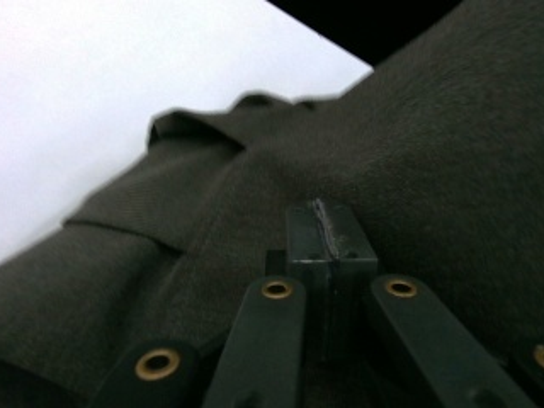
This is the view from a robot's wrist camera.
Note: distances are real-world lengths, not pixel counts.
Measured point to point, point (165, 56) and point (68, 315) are 0.264m apart.
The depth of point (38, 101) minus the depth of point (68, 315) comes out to 0.137m.
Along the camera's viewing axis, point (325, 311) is 0.086m out.
